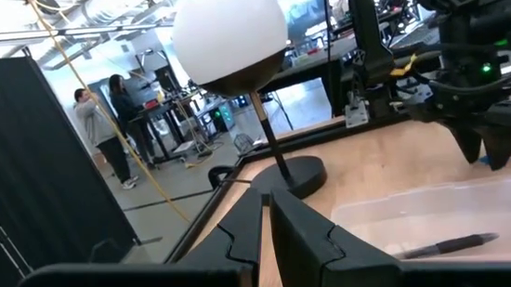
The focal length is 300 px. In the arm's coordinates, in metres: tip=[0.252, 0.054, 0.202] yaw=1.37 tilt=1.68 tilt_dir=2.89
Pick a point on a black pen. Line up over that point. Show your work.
Black pen: pixel (450, 246)
Spot straight below the gripper: below the picture
Error right in the picture ~ 0.149 m
Error up in the picture ~ 0.179 m
Picture right, in the arm's axes = (cos(yaw), sin(yaw)) = (cos(1.37), sin(1.37)) = (0.199, 0.980)
Picture up, in the arm's axes = (-sin(yaw), cos(yaw)) = (-0.980, 0.199)
Move = error right * picture right + error up * picture up = 0.149 * (0.199, 0.980) + 0.179 * (-0.980, 0.199) = (-0.146, 0.182) m
New position = tip + move = (0.252, 0.054) + (-0.146, 0.182) = (0.106, 0.236) m
Length of the move = sqrt((-0.146)**2 + 0.182**2) = 0.233 m
Lined up to begin with (within 0.02 m)? 0.233 >= 0.02, so no
